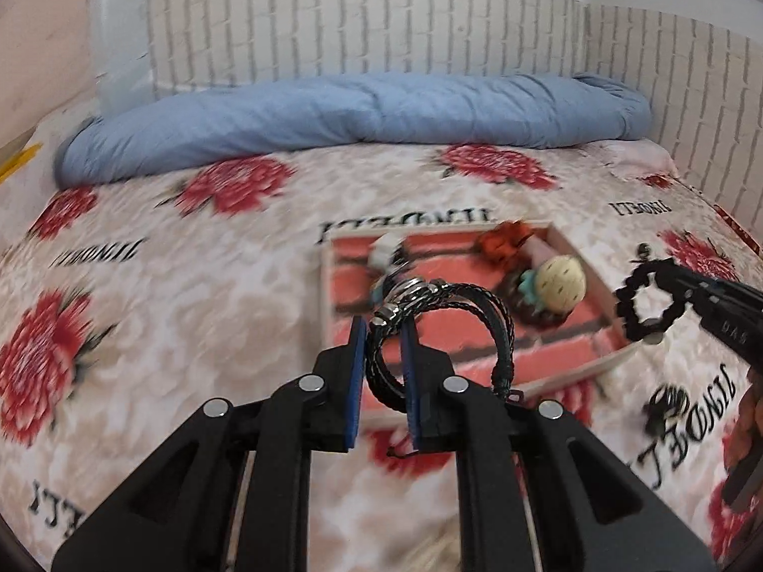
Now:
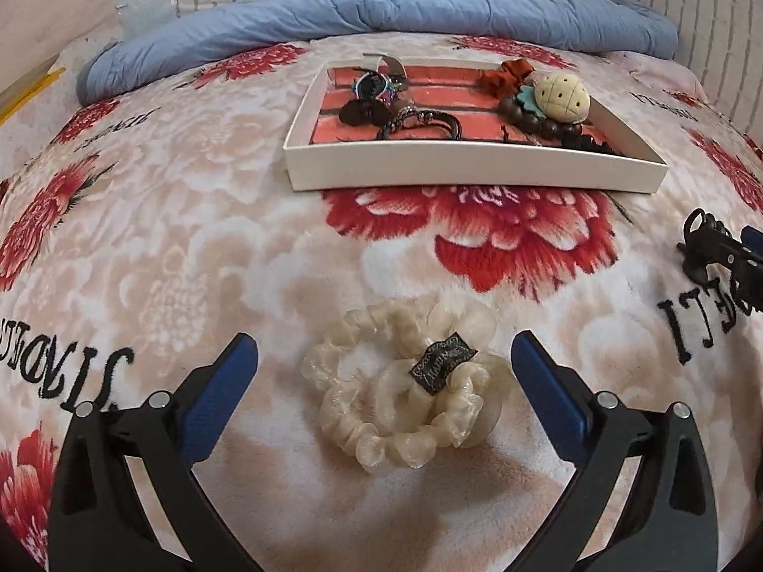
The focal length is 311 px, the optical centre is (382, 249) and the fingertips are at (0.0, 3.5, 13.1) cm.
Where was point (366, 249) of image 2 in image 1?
[408, 487]
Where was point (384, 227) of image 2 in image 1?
[418, 466]
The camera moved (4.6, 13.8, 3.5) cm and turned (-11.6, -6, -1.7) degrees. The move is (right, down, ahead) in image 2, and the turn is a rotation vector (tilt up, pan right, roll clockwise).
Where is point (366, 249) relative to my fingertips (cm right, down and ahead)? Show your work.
Same point in image 1: (408, 487)
Lens distortion: too large to triangulate
Depth by eye ≈ 17.6 cm
Right of the camera = (x - centre x) * depth / focal length = (366 - 382) * 17.6 / 311 = -0.9 cm
Down from the camera = (y - centre y) * depth / focal length = (249 - 249) * 17.6 / 311 = 0.0 cm
From the fingertips = (right, down, depth) - fingertips = (-0.9, 0.0, 17.6) - (0.0, 3.5, 13.1) = (-0.9, -3.5, 4.5) cm
Between the fingers? no
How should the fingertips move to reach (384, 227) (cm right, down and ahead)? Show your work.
Same point in image 1: (418, 466)
Lens distortion: too large to triangulate
Depth by eye ≈ 18.7 cm
Right of the camera = (x - centre x) * depth / focal length = (384 - 382) * 18.7 / 311 = 0.1 cm
Down from the camera = (y - centre y) * depth / focal length = (227 - 249) * 18.7 / 311 = -1.3 cm
From the fingertips = (right, down, depth) - fingertips = (0.1, -1.3, 18.7) - (0.0, 3.5, 13.1) = (0.1, -4.8, 5.6) cm
Between the fingers? no
